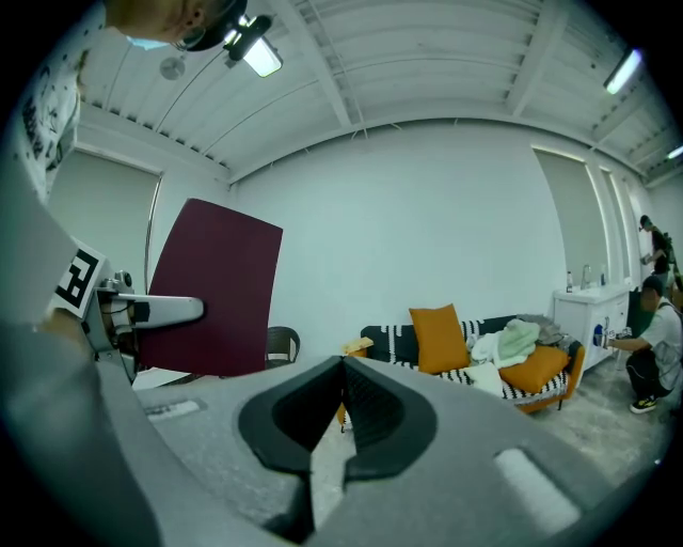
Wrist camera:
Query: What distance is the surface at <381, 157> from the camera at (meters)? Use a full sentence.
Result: By my estimate, the surface at <381, 157> is 1.40 metres from the camera.
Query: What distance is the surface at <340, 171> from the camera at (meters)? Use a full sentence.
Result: By my estimate, the surface at <340, 171> is 1.54 metres from the camera.
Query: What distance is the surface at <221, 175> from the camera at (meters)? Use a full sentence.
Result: By my estimate, the surface at <221, 175> is 1.80 metres from the camera.
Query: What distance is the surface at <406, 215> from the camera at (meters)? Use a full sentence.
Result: By my estimate, the surface at <406, 215> is 1.33 metres from the camera.
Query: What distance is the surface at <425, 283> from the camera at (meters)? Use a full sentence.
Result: By my estimate, the surface at <425, 283> is 1.27 metres from the camera.
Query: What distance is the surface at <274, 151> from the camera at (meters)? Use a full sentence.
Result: By my estimate, the surface at <274, 151> is 1.68 metres from the camera.
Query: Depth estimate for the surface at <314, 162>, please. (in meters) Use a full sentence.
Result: From the lens, the surface at <314, 162> is about 1.65 metres away.
